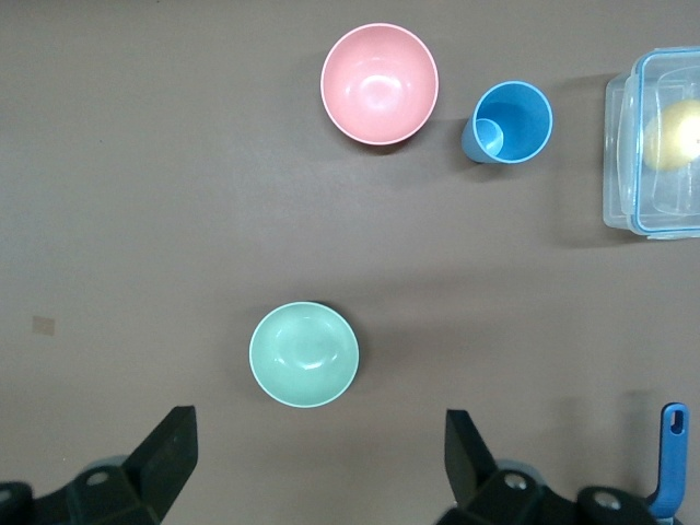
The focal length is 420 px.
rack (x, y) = Not found.
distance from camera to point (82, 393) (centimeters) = 58.1
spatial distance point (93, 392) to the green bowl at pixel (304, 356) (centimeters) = 30.0
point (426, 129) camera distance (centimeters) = 54.3
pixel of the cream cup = Cream cup not visible.
